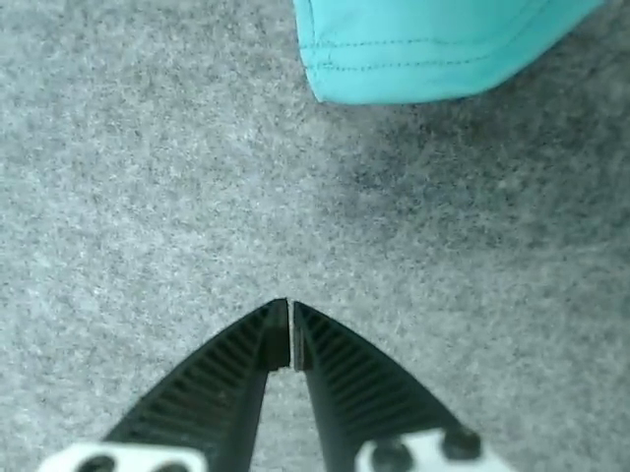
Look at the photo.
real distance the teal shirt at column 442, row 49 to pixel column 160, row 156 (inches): 4.0
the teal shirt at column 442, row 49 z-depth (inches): 5.0
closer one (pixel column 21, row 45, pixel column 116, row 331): pixel column 21, row 45
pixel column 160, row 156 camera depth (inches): 6.4
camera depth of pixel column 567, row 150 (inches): 5.9
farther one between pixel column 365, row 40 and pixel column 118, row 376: pixel column 118, row 376
